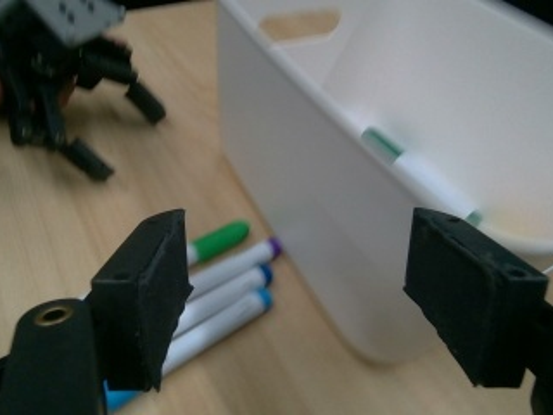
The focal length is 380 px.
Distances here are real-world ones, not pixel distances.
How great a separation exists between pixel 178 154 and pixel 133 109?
3.24 inches

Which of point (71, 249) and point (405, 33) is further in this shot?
point (405, 33)

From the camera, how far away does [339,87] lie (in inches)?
14.91

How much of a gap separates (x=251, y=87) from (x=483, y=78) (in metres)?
0.182

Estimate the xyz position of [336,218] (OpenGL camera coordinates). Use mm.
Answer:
(31, -6, -199)

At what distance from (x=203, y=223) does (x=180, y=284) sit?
0.692 feet

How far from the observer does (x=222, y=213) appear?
308mm

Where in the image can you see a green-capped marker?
(382, 146)

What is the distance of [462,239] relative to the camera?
8.2 cm

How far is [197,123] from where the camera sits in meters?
0.378

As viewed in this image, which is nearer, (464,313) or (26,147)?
(464,313)

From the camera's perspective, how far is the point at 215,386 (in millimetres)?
223

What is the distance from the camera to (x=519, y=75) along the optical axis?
26.5 centimetres

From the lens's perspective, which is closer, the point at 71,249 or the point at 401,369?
the point at 401,369

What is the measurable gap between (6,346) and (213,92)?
0.302 meters

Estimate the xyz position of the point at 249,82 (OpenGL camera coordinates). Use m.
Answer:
(-0.016, 0.076, -0.229)

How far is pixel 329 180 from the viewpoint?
19.0cm

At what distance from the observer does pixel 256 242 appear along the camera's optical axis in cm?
29.3
